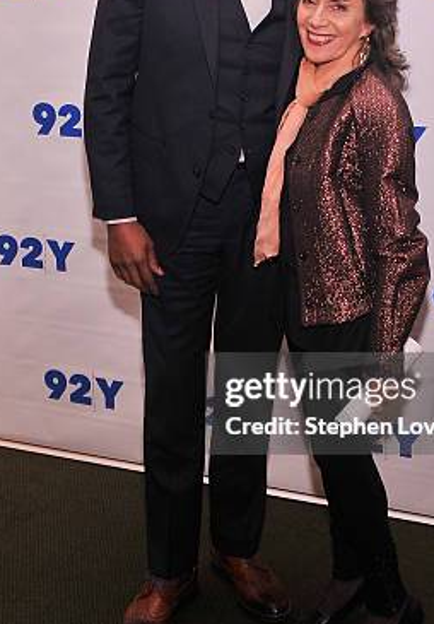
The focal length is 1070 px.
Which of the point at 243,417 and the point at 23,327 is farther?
the point at 23,327

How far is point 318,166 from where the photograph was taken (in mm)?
2028

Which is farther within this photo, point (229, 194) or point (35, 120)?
point (35, 120)

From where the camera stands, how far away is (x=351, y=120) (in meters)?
2.00

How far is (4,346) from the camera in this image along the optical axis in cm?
341

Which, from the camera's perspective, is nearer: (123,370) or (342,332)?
(342,332)

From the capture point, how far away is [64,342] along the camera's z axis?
332 cm

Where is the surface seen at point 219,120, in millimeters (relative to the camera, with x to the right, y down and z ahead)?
(5, -389, 2166)

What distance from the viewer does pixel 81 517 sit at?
3.04 m

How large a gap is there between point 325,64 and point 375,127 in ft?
0.54

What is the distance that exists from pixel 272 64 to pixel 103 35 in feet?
1.16

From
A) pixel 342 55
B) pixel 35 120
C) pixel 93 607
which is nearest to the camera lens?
pixel 342 55

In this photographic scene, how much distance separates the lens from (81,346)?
3298 millimetres

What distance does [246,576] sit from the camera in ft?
8.50

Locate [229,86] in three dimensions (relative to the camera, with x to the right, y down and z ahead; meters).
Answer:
(0.03, -0.45, 2.14)

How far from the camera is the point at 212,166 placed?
86.2 inches

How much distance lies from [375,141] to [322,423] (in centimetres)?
62

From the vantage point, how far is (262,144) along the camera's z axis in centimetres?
219

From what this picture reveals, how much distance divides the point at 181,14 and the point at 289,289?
0.59m

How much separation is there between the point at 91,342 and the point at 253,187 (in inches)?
47.6

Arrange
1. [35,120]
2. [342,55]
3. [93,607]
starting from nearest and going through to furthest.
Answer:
[342,55] → [93,607] → [35,120]

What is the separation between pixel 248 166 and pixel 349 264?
31cm

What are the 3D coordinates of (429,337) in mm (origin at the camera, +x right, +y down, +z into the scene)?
(562, 68, 2827)
